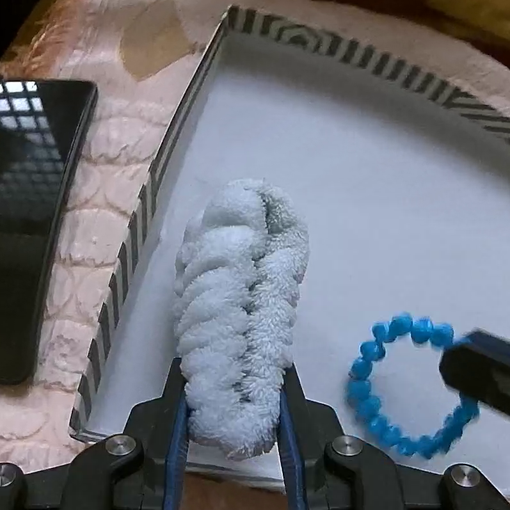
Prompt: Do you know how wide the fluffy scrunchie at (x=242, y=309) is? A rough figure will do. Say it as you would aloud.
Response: four centimetres

